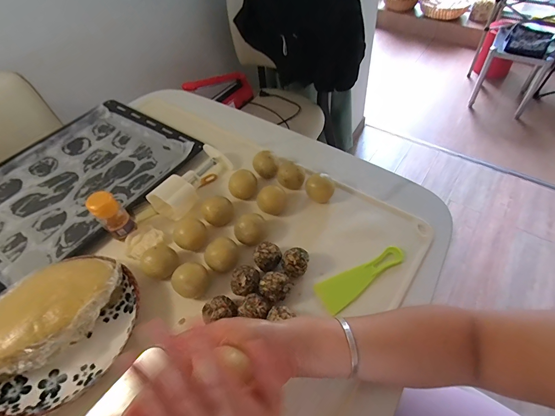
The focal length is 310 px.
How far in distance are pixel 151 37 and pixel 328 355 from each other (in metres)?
1.477

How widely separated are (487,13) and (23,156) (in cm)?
223.6

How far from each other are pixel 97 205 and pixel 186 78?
3.899 ft

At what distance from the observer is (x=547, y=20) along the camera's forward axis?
127.7 cm

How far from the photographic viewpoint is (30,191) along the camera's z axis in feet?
1.966

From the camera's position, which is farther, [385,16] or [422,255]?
[385,16]

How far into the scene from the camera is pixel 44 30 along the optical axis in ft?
4.156

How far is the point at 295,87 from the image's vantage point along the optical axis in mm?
1207

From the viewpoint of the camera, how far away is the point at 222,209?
0.490m

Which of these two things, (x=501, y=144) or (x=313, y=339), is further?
(x=501, y=144)

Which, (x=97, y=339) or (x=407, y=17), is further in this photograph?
(x=407, y=17)

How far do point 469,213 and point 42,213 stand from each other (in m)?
1.322

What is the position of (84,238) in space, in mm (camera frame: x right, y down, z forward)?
(-300, 48, 522)

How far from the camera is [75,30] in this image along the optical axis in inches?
51.73

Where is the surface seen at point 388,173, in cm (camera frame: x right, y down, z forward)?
(20.0, -6.1, 54.4)

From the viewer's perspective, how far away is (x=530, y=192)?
1197 mm

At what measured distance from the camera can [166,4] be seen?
1.286 meters

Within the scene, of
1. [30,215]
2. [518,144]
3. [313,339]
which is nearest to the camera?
[313,339]

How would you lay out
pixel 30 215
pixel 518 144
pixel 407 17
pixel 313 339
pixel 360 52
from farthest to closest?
pixel 407 17, pixel 518 144, pixel 360 52, pixel 30 215, pixel 313 339

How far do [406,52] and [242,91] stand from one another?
115.1 cm

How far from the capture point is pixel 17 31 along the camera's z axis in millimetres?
1238

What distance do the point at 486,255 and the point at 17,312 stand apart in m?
1.285

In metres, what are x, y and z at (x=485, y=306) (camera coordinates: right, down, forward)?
(0.755, 0.357, 1.071)
